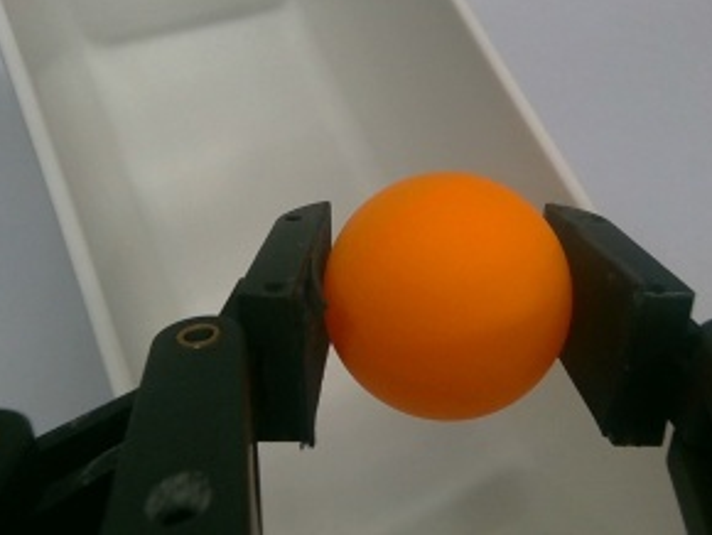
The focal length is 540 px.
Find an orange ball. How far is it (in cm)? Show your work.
Location: (445, 271)
Opposite edges: (325, 295), (570, 295)
Size in pixels = 570 − 325 = 245 px
Actual size ≈ 4.1 cm
Distance from the camera = focal length × actual size / size in pixels = 540 × 4.1 / 245 = 9.0 cm
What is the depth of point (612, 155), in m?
0.237
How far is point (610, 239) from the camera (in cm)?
9.0
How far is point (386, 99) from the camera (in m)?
0.224
